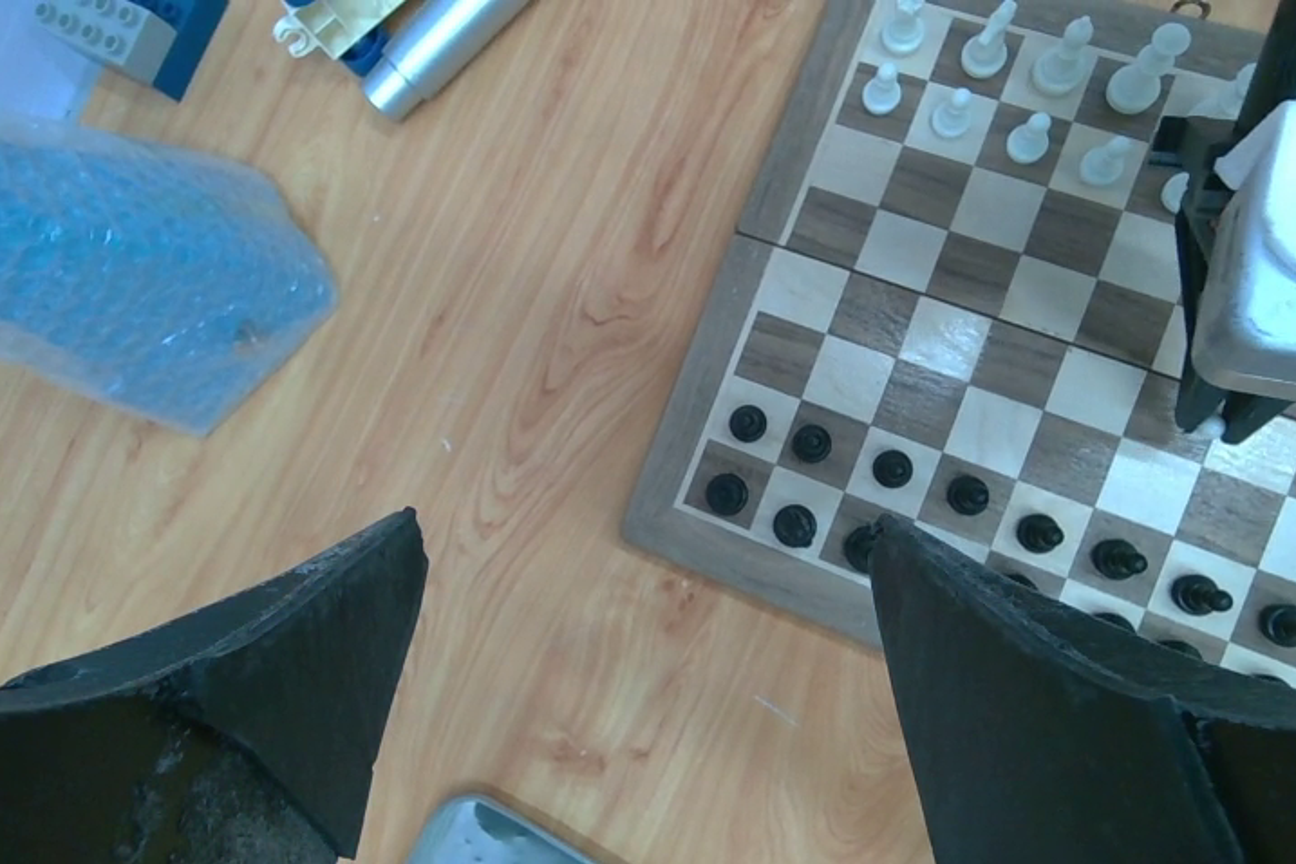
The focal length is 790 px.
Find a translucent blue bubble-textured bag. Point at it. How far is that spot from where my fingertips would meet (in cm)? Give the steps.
Where the fingertips would meet: at (646, 533), depth ≈ 14.9 cm
Translucent blue bubble-textured bag: at (71, 252), depth ≈ 27.8 cm
Forward = object depth − fingertip depth = 27.8 − 14.9 = 12.9 cm
Right of the fingertips ≈ -20.8 cm
Down from the fingertips ≈ -8.5 cm
Distance = √(forward² + right² + down²) = √(12.9² + (-20.8)² + (-8.5)²) = 25.9 cm
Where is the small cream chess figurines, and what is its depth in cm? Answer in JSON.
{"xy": [1033, 134], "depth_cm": 31.1}
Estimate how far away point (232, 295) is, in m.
0.347
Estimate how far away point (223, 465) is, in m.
0.410
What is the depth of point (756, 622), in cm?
35.3
